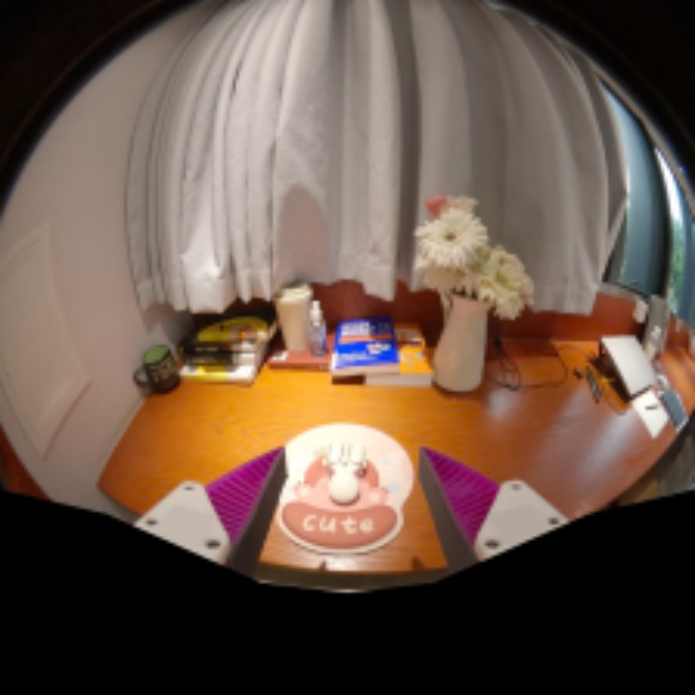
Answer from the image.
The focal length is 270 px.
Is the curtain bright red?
No, it's grey.

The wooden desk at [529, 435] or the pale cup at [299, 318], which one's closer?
the wooden desk

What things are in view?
Desk, curtain, books, mug, tumbler, bottle, vase of flowers, mouse pad, cables

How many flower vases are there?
There is one flower vase.

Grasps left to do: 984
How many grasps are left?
984 grasps

